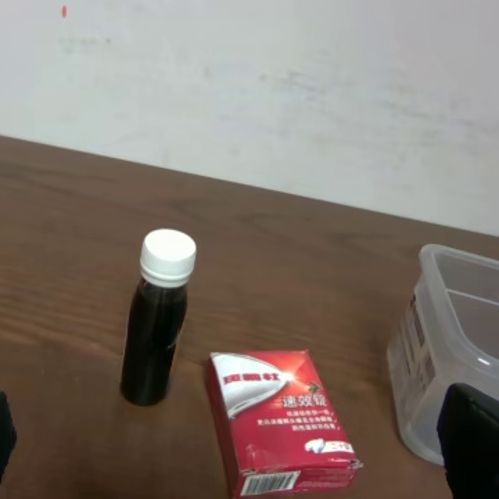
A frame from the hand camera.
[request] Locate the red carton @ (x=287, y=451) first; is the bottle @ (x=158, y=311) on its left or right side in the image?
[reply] left
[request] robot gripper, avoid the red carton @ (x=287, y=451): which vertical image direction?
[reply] up
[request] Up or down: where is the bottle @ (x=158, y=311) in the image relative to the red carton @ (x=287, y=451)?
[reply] up
